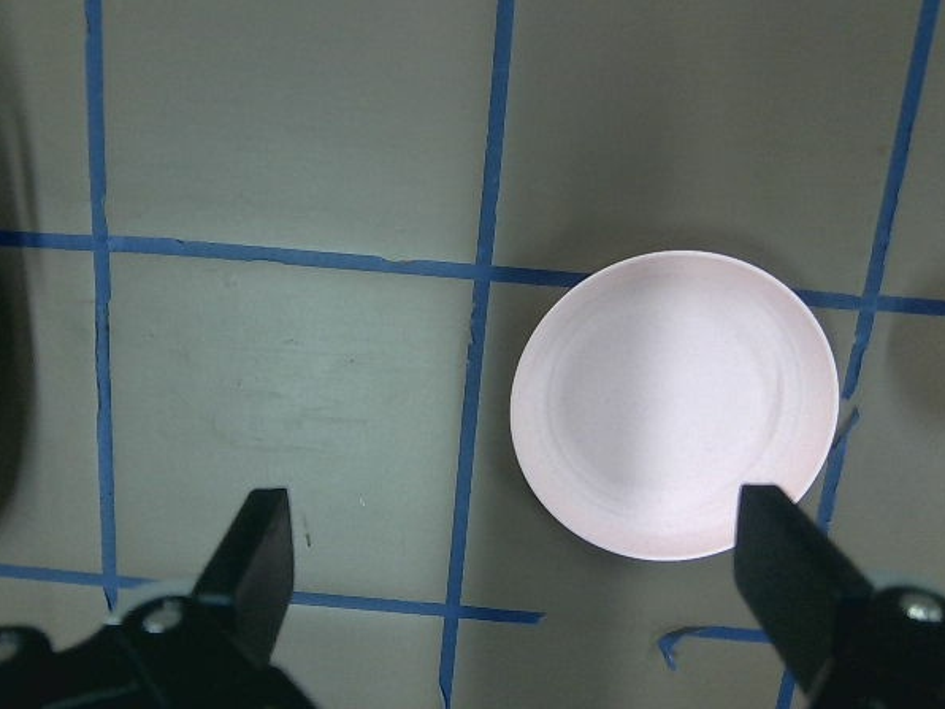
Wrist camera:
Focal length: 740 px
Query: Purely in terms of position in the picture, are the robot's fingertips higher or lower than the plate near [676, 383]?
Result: Lower.
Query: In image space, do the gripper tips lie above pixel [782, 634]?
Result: Yes.
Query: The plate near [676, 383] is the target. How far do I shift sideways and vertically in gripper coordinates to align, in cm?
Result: 12.0 centimeters to the right, 6.2 centimeters down.
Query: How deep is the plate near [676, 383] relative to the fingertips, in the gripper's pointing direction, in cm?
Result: 30.9 centimeters.
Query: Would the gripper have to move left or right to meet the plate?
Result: Right.
